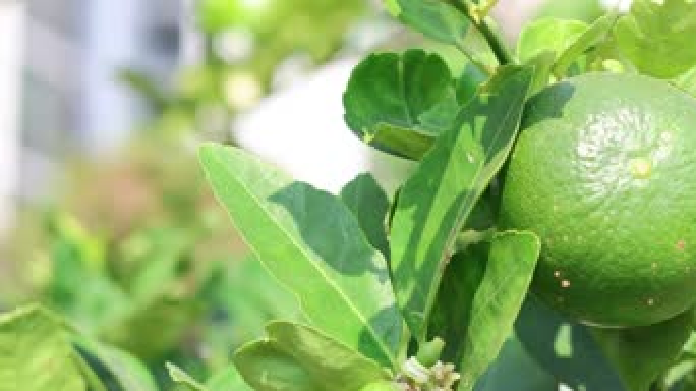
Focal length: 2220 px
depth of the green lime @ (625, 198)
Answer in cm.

48.0

